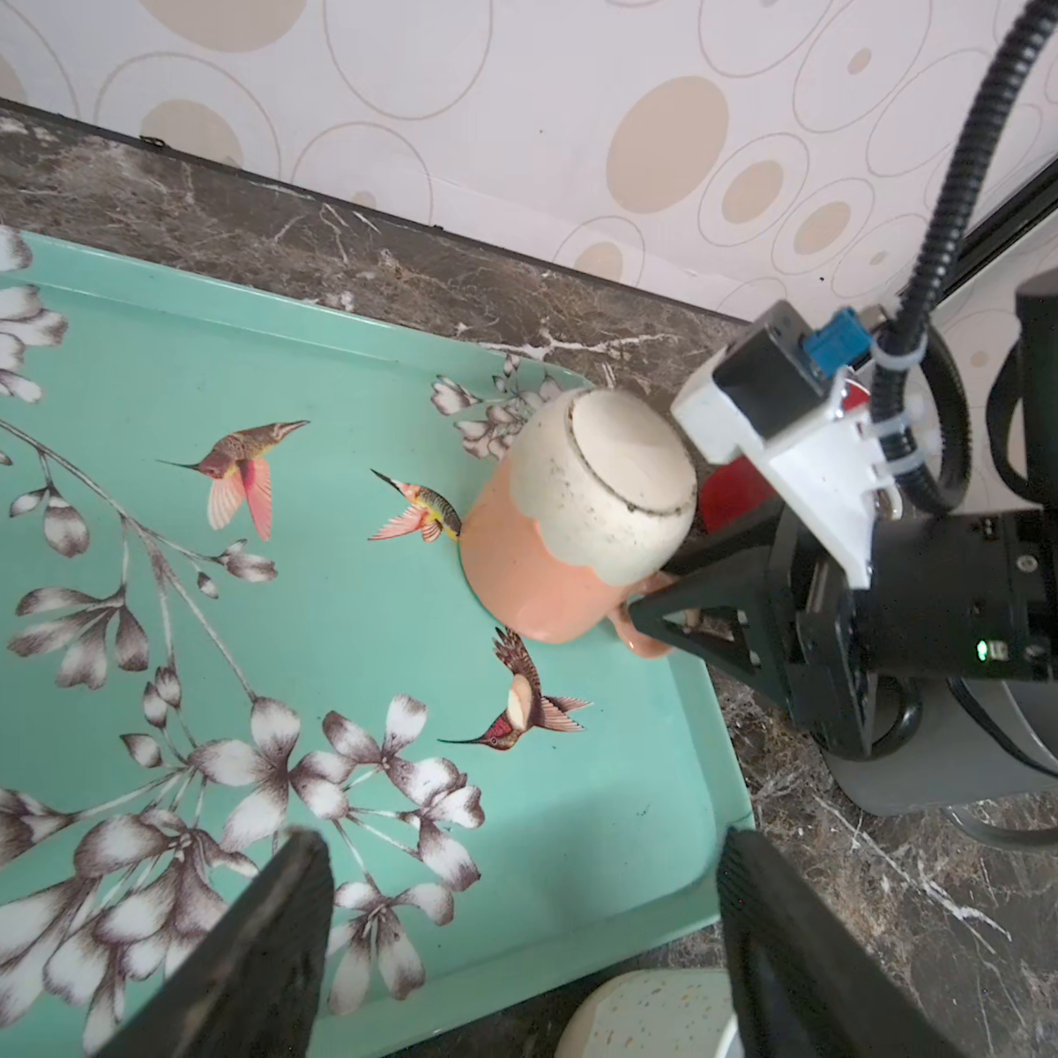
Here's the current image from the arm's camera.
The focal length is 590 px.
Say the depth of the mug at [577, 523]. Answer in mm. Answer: 249 mm
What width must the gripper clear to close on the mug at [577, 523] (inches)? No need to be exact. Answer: 3 in
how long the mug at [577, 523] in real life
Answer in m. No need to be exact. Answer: 0.12 m
